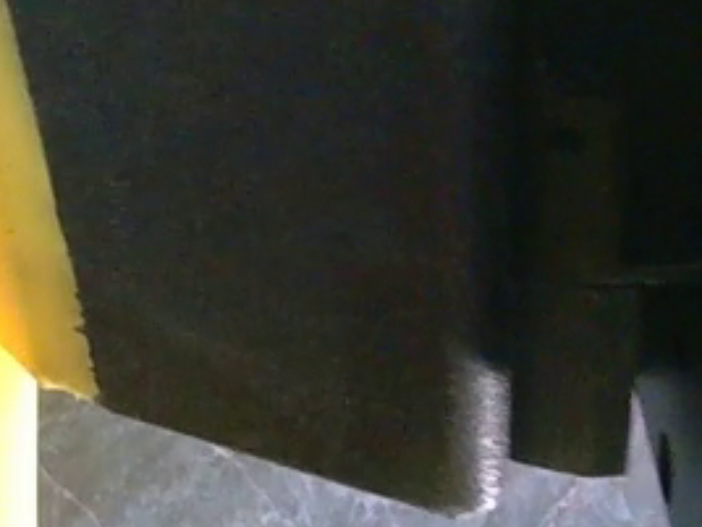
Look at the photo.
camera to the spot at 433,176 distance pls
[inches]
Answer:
Maybe 2.8 in.
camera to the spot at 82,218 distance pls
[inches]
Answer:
Maybe 3.0 in.
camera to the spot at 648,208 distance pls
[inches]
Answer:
Maybe 3.0 in.
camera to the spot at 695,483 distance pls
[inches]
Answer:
Maybe 3.1 in.
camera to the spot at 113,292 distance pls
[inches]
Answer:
Maybe 3.1 in.
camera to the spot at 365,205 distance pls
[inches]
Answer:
Maybe 2.9 in.
